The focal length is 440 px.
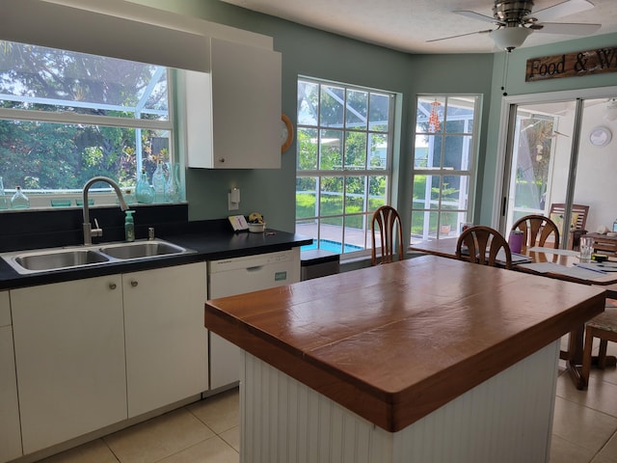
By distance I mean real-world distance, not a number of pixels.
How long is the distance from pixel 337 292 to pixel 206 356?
4.28 feet

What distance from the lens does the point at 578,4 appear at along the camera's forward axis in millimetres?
2434

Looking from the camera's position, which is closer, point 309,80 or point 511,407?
point 511,407

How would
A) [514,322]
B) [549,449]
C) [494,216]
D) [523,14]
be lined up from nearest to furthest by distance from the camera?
[514,322], [549,449], [523,14], [494,216]

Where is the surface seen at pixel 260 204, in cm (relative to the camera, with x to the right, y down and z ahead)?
(-37, -21, 345)

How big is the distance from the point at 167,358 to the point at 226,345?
1.17 ft

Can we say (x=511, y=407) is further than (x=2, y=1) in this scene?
No

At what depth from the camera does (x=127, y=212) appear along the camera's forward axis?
2629 millimetres

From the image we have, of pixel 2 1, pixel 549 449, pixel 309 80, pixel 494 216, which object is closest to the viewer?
pixel 549 449

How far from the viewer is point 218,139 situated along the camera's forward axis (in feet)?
9.04

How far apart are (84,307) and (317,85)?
2.69 metres

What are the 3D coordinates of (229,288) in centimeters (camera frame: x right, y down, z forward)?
(-45, 33, 255)

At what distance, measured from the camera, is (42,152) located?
8.20 feet

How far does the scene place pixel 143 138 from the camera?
2879 millimetres

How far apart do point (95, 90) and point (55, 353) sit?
1538 mm

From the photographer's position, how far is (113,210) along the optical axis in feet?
8.69

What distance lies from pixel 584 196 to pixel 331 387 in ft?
13.5

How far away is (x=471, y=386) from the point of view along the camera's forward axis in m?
1.02

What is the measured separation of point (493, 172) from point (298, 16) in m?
2.58

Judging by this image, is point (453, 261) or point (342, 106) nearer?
point (453, 261)

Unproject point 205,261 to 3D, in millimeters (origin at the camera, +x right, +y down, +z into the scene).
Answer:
(-566, 167, 2438)

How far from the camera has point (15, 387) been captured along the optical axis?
1888 mm

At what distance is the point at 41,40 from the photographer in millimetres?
2127
